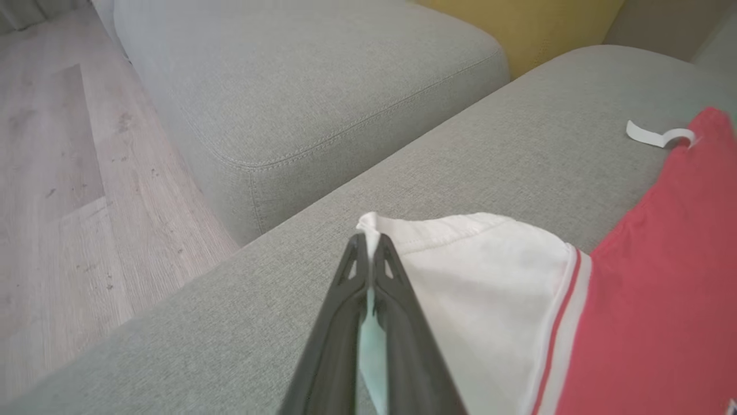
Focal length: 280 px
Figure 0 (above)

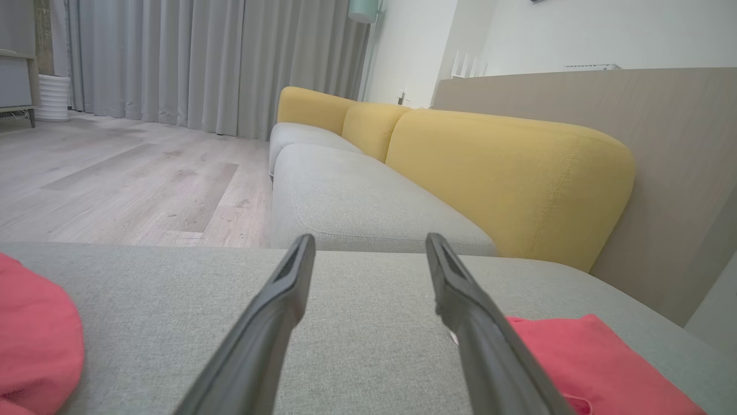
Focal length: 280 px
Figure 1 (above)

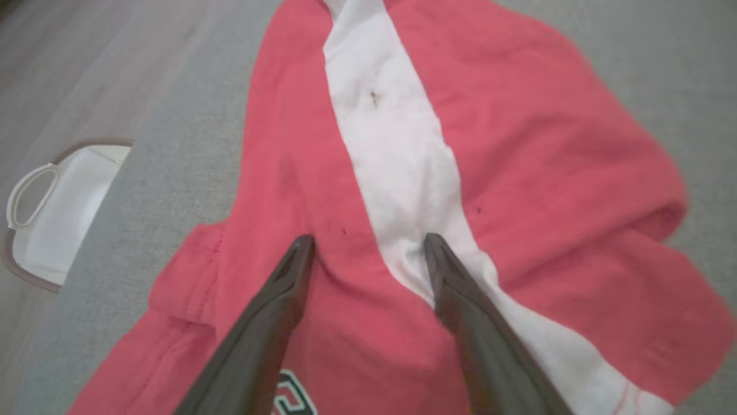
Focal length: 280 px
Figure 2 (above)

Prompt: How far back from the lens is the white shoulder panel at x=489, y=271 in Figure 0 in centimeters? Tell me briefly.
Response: The depth is 15.1 cm.

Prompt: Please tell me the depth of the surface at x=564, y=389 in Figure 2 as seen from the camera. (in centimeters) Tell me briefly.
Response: Somewhere near 8.0 cm.

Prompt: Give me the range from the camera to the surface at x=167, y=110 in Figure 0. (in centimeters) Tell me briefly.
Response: Estimated at 47.5 cm.

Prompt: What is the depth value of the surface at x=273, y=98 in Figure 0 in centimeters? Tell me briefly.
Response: 36.8 cm or so.

